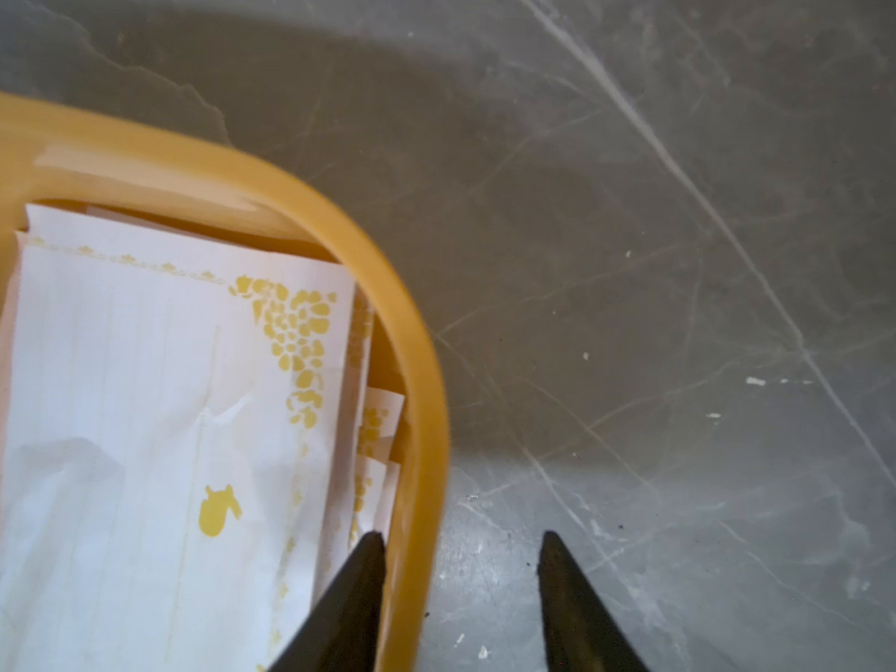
**Question:** What's the move from fingertips to the paper at 138,407, per gripper axis? Reply in plain English.
**Answer:** Seen from the gripper's frame, the fingertips reach the paper at 138,407 by moving 3.7 inches to the left, 0.8 inches up and 1.1 inches forward.

